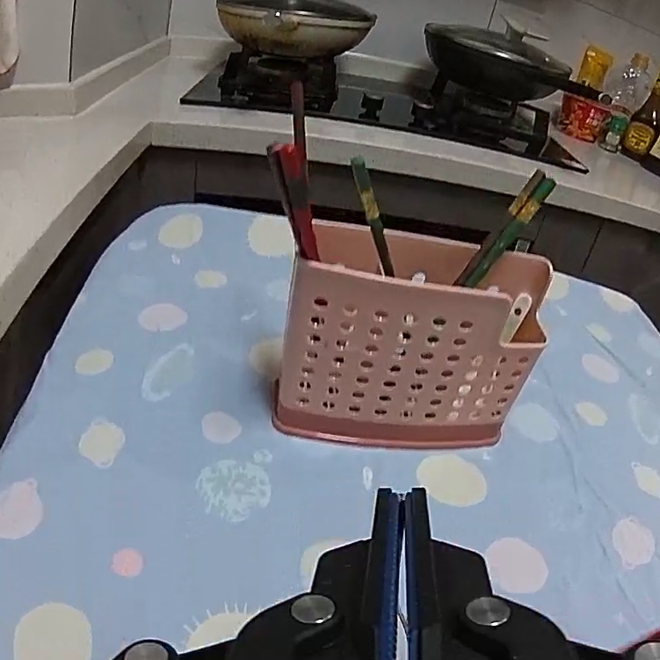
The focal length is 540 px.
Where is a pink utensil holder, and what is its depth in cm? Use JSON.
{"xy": [388, 360], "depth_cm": 35.8}
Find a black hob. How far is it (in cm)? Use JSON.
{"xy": [446, 111], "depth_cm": 102.3}
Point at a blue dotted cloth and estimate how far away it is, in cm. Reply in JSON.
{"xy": [144, 504], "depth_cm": 31.2}
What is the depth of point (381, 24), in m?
1.143
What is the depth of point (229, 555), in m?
0.305
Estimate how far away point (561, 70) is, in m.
0.943
